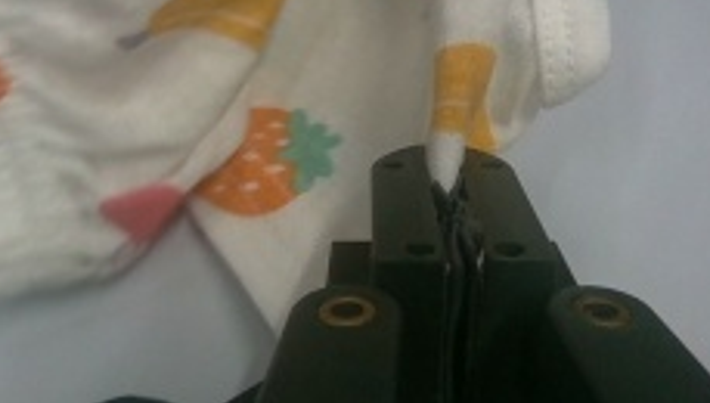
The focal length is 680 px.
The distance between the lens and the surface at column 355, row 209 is 0.103 meters.
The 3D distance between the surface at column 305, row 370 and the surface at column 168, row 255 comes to 0.057 meters.
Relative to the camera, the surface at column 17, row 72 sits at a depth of 0.097 meters.
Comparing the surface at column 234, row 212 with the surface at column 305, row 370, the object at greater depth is the surface at column 234, row 212.
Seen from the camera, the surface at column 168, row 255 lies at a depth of 0.112 meters.
